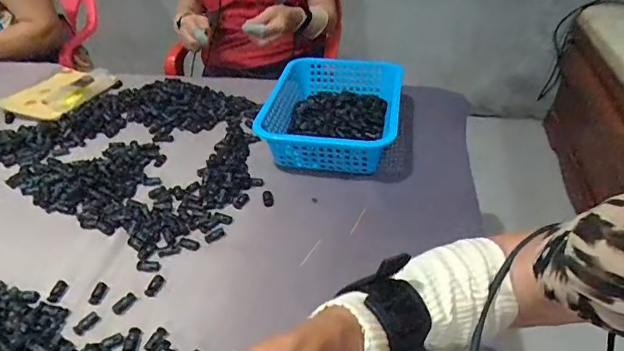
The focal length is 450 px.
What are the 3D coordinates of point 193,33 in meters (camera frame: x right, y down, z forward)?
(-0.260, -0.311, 0.991)

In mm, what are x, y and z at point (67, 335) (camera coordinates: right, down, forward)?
(-269, 176, 497)

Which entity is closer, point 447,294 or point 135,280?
point 447,294

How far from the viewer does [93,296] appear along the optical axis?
0.540 meters

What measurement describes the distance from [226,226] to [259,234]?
0.155 feet

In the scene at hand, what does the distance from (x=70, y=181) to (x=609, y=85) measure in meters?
1.282

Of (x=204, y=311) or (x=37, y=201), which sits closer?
(x=204, y=311)

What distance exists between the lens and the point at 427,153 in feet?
3.468

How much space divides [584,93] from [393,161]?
2.581 feet

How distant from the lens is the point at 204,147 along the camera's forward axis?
0.782m

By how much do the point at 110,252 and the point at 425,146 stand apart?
72.1 cm

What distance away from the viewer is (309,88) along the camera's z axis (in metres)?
0.923

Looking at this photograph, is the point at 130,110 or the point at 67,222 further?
the point at 130,110

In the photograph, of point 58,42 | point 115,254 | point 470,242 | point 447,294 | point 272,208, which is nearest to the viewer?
point 447,294

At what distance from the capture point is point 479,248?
0.326m

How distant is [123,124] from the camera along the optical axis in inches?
34.45

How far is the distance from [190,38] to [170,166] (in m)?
0.392

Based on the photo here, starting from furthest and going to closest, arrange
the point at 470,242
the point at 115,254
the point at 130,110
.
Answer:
the point at 130,110, the point at 115,254, the point at 470,242

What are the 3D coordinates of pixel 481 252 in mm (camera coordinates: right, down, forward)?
(121, 55, 323)

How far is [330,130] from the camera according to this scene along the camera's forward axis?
0.783 meters

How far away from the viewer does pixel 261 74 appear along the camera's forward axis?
1.223 metres

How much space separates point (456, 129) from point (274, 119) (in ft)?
1.648

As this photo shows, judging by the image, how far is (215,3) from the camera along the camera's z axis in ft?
3.861
